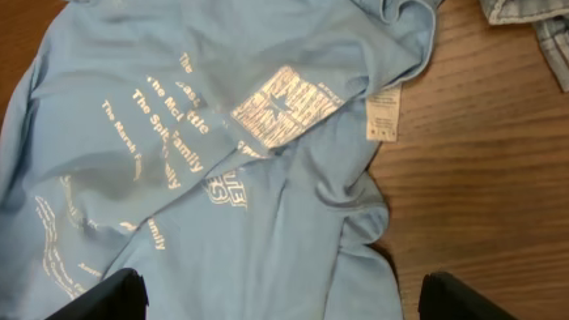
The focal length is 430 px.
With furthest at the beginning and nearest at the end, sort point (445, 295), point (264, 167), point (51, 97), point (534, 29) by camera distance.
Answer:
point (51, 97)
point (264, 167)
point (534, 29)
point (445, 295)

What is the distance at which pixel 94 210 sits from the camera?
373 millimetres

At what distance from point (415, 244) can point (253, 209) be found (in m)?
0.119

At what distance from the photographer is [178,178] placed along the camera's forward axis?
34.4cm

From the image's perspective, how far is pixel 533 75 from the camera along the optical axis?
0.259 meters

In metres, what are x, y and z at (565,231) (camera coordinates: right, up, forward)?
(0.173, -0.044, 0.262)

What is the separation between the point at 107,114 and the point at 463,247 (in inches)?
11.66

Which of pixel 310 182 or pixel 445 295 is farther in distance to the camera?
pixel 310 182

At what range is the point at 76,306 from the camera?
0.074 metres

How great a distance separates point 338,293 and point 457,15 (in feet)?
0.677

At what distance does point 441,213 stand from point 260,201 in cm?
12.8

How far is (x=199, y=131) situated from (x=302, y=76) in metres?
0.107

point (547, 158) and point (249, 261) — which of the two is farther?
point (249, 261)

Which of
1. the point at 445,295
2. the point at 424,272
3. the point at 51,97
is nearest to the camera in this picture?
the point at 445,295

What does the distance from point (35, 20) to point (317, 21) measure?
0.266 meters

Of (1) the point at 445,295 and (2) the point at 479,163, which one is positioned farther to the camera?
(2) the point at 479,163

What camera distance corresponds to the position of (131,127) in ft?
1.160

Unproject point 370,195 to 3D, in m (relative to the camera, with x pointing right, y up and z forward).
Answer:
(0.059, -0.024, 0.295)

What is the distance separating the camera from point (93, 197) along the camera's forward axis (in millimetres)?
372

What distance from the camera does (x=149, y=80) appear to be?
0.344m

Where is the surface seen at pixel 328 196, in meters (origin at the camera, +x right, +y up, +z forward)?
(0.032, -0.026, 0.304)

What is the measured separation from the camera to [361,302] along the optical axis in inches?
11.98

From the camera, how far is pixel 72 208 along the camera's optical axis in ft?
1.247
